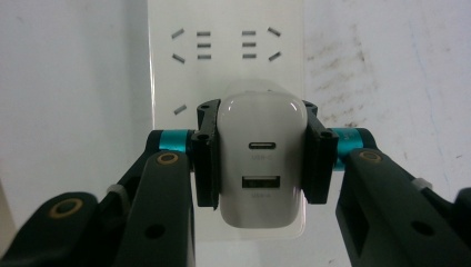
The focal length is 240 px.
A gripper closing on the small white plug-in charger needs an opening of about 1.3 inches.
